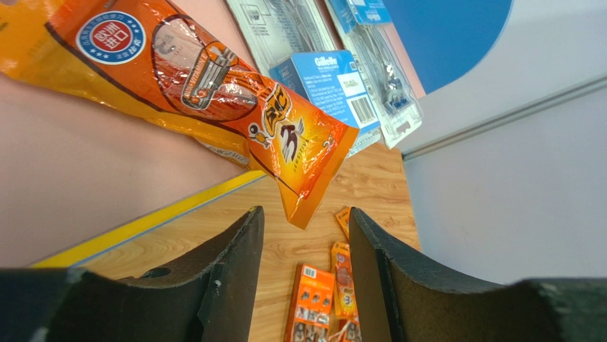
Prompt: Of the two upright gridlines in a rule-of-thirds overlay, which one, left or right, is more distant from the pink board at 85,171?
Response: right

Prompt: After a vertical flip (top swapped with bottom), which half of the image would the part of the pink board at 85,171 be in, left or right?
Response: left

